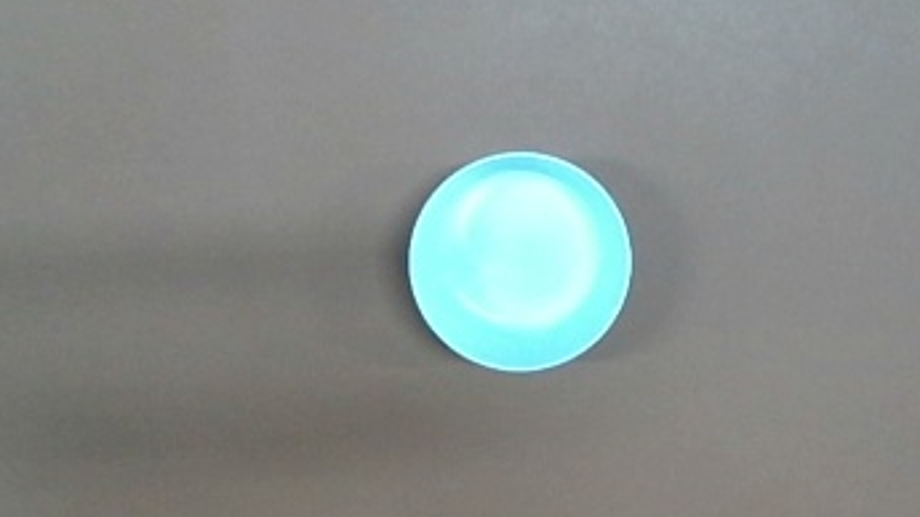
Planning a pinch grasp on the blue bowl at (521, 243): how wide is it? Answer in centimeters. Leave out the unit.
12.0
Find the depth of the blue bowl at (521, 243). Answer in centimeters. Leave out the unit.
57.4
